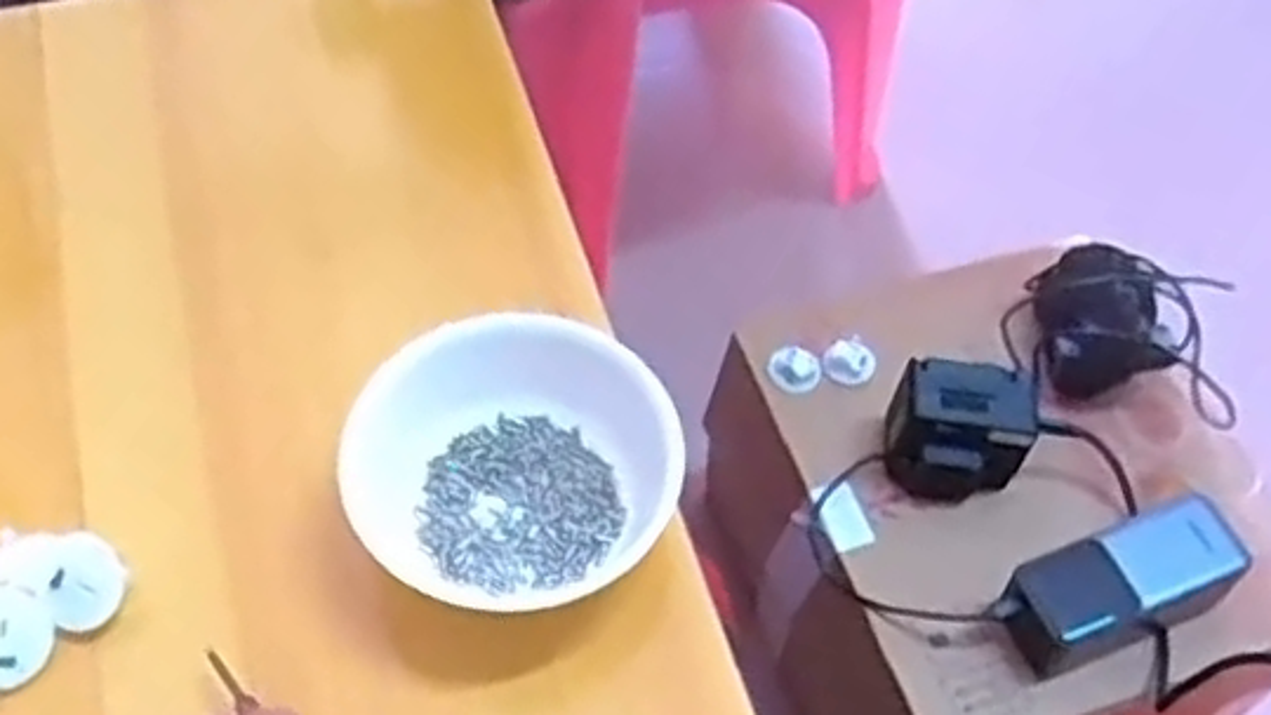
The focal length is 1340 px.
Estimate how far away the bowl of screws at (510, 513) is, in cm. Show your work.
Opposite edges: (335, 462), (684, 462)
Physical size: about 12.7 cm
Size in the image = 684 - 335 = 349 px
Depth = focal length * physical size / size in the image = 1340 * 12.7 / 349 = 48.8 cm
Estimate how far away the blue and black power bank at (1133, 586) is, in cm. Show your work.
Opposite edges: (1009, 635), (1239, 536)
Physical size: about 14.4 cm
Size in the image = sqrt((1239 - 1009)^2 + (635 - 536)^2) = 250 px
Depth = focal length * physical size / size in the image = 1340 * 14.4 / 250 = 77.2 cm
